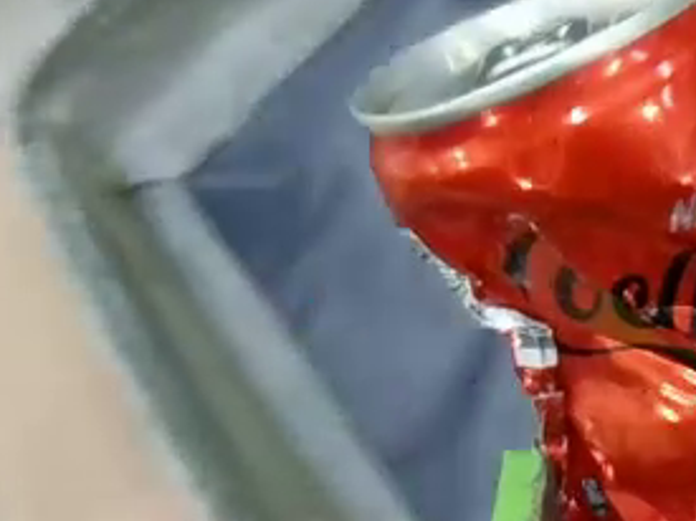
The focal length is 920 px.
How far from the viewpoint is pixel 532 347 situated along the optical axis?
11.3 cm

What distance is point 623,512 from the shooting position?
11.9cm

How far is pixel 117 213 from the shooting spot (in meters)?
0.39

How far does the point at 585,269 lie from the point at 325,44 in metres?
0.31

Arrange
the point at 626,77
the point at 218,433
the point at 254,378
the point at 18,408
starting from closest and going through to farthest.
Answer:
the point at 626,77
the point at 218,433
the point at 254,378
the point at 18,408

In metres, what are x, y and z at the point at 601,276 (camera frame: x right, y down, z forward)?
(0.029, 0.002, 0.103)

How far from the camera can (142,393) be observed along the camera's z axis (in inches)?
11.42

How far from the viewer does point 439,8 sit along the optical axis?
0.37 m

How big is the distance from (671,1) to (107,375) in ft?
1.20

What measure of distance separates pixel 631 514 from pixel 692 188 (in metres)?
0.05

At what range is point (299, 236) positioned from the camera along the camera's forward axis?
372mm

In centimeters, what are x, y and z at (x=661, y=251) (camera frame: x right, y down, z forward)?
(3.5, -0.1, 9.8)

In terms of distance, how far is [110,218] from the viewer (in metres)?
0.38

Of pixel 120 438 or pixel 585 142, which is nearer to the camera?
pixel 585 142

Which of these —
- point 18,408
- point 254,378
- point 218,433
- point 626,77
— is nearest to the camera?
point 626,77

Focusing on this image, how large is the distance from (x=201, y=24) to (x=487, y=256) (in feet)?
1.04

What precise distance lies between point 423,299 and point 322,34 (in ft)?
0.43

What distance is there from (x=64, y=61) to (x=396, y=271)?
0.537ft

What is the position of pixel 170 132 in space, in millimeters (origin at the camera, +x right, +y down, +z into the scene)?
(-81, -57, 406)

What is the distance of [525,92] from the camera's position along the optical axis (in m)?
0.09

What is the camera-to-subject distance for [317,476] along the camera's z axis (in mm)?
336

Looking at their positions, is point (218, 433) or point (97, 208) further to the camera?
point (97, 208)
